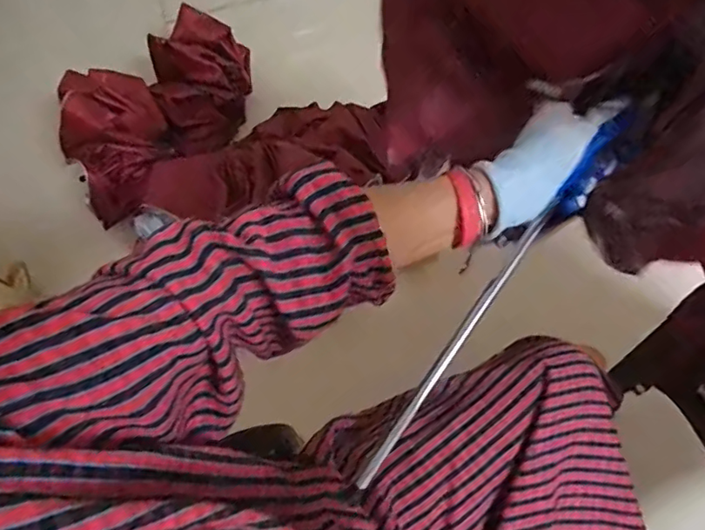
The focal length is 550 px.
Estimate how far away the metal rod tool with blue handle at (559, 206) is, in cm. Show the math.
Endpoints: (632, 111), (360, 489)
Real size ≈ 33.8 cm
Size in the image = √((632 − 360)² + (489 − 111)²) = 466 px
Distance from the camera = focal length × real size ÷ size in the image = 550 × 33.8 ÷ 466 = 39.9 cm
